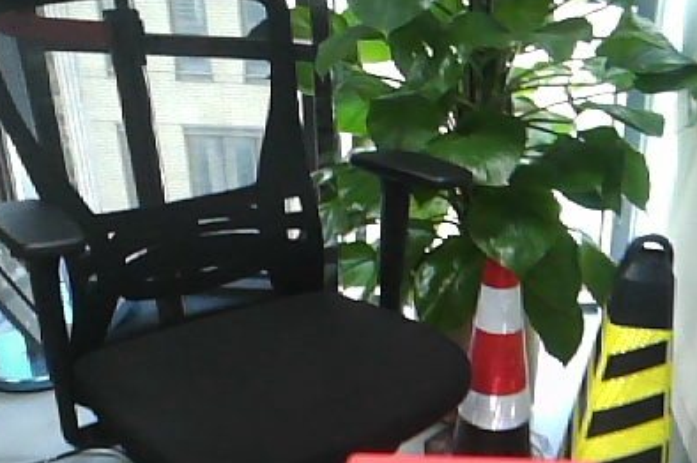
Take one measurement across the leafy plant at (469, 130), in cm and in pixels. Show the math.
Real size ≈ 65.8 cm
Opposite edges: (337, 108), (642, 160)
Size in pixels = √((642 - 337)² + (160 - 108)²) = 309 px
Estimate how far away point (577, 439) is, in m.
1.541
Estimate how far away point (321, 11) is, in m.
1.758
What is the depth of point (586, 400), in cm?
152.4
